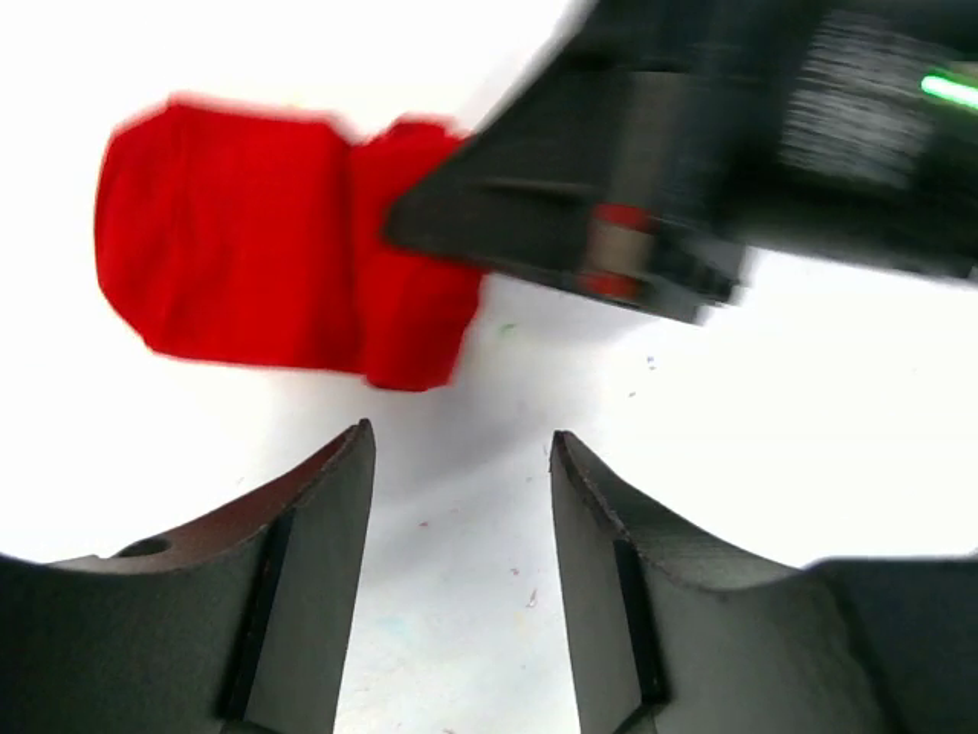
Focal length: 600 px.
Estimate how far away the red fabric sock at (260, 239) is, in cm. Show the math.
Actual span: about 10.2 cm
Endpoints: (95, 220), (431, 260)
Span in the image = sqrt((431 - 95)^2 + (260 - 220)^2) = 338 px
Distance = focal length * actual span / span in the image = 600 * 10.2 / 338 = 18.1 cm
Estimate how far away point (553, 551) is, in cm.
24.1
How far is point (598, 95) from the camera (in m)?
0.15
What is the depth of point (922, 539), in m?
0.32
